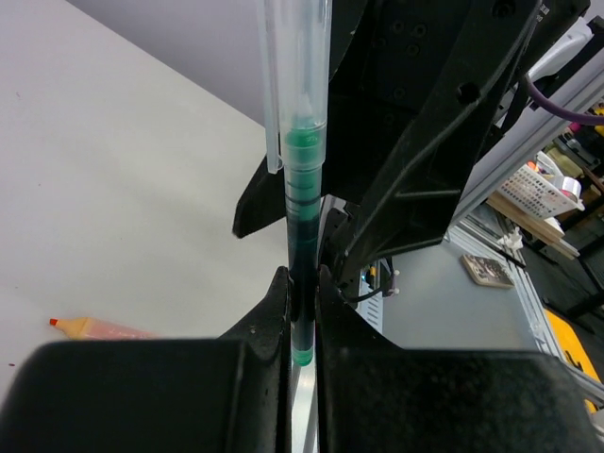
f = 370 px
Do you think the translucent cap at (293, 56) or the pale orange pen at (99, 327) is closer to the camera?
It's the translucent cap.

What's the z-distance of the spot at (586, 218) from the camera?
Estimated at 4108 mm.

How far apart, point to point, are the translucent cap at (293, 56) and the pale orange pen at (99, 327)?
Just about 319 mm.

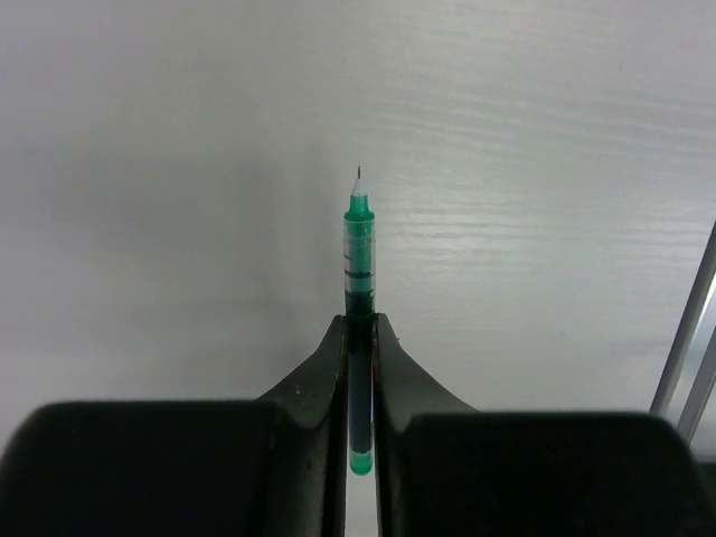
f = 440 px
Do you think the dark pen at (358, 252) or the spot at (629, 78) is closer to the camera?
It's the dark pen at (358, 252).

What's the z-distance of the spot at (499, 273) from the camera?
Estimated at 175 mm.

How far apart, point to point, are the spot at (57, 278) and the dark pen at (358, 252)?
Just about 119 mm.

